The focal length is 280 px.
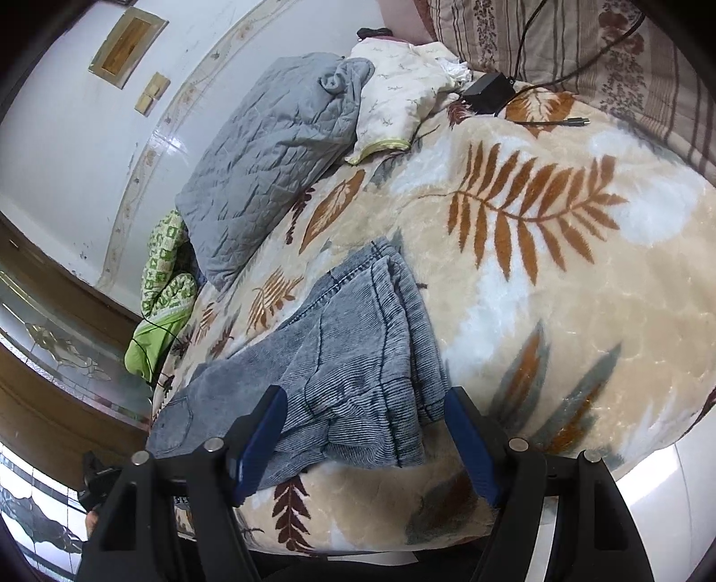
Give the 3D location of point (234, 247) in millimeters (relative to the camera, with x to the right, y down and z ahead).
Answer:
(-301, -162, 582)

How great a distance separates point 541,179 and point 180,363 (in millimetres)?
931

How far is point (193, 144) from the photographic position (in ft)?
2.389

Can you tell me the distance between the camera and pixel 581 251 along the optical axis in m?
0.123

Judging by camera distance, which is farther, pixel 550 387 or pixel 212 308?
pixel 212 308

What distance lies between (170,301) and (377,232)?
31.15 inches

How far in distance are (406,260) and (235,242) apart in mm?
497

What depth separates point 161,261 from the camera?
0.709 meters

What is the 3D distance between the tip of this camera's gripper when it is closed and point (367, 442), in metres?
0.031

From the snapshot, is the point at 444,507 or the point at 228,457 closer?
the point at 228,457

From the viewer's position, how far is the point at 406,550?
0.131 metres

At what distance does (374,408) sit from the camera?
128 millimetres

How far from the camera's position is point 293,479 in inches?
7.90

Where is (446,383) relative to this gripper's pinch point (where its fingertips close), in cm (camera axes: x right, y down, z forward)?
(4.8, 0.3, 2.5)

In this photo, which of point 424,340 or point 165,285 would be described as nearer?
point 424,340

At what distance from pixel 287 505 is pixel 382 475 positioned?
0.108m

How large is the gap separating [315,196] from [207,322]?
435 mm

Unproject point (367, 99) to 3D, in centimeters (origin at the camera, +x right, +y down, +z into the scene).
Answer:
(0.8, -36.2, 35.6)

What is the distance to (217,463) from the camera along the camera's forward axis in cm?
6.5

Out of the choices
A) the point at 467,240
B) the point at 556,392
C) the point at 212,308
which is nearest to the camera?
the point at 556,392

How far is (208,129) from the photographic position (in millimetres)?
705

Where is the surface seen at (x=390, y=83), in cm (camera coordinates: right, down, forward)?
(4.5, -38.0, 32.7)

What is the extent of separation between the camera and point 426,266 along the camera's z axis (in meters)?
0.208

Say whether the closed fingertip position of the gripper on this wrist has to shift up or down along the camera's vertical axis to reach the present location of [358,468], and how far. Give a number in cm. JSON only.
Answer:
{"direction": "down", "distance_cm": 6.7}

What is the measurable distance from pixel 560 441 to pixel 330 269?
240 mm

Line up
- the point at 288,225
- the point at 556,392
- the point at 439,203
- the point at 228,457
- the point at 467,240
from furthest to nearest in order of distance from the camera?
the point at 288,225, the point at 439,203, the point at 467,240, the point at 556,392, the point at 228,457

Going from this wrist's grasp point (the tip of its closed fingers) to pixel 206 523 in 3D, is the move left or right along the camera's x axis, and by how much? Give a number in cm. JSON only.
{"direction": "left", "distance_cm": 3.7}
